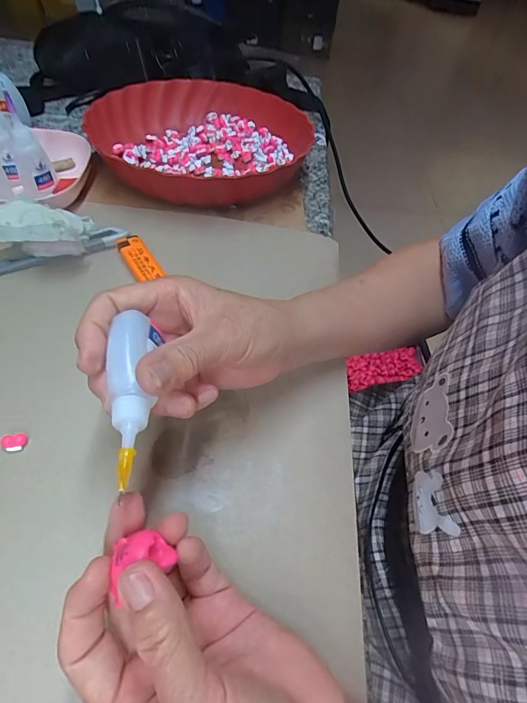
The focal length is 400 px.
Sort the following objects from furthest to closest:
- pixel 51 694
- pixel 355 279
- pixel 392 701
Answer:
pixel 355 279 → pixel 392 701 → pixel 51 694

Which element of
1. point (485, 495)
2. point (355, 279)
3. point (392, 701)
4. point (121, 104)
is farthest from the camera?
point (121, 104)

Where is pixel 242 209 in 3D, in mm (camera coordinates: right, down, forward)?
(-23, -152, 431)

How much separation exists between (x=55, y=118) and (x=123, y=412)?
1.784 ft

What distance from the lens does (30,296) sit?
33.7 centimetres

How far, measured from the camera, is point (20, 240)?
32.9 centimetres

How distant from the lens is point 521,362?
0.577ft

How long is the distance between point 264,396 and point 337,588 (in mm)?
130

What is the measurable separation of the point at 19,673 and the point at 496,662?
21.7 centimetres

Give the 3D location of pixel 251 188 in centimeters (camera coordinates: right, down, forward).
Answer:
(-1.2, -16.2, 40.1)

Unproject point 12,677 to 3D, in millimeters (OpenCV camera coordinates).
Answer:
(-121, 157, 192)

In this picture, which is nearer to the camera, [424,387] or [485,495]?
[485,495]

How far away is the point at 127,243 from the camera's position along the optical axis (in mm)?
364

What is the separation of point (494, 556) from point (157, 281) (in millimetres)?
212

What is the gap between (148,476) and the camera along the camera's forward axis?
25.6 centimetres

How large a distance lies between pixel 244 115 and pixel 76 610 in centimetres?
55.6

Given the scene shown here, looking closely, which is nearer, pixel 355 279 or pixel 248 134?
pixel 355 279

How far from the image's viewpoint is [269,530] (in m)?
0.243

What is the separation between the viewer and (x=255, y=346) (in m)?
0.226

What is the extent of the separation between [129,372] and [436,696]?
0.259 m

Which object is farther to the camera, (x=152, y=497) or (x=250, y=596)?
(x=152, y=497)

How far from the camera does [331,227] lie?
449 mm

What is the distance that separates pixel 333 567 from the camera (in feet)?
0.773
